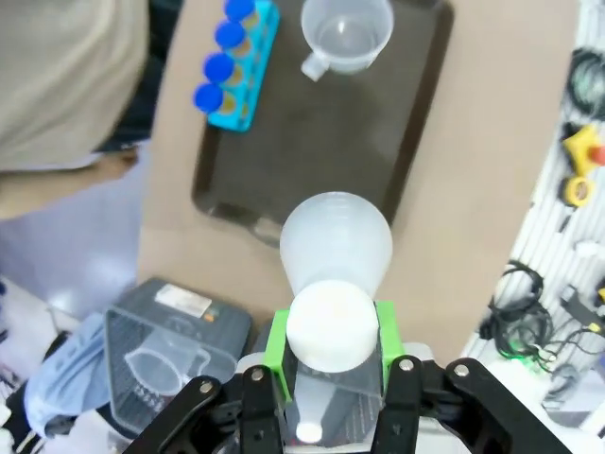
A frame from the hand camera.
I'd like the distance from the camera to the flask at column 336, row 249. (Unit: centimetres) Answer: 18.2 centimetres
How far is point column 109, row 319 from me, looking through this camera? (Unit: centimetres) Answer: 45.2 centimetres
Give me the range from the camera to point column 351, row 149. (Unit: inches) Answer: 18.2 inches
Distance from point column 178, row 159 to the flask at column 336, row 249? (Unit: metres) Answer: 0.395 metres
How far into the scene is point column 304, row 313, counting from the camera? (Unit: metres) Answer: 0.127 metres
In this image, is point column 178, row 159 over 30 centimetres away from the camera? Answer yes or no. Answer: yes
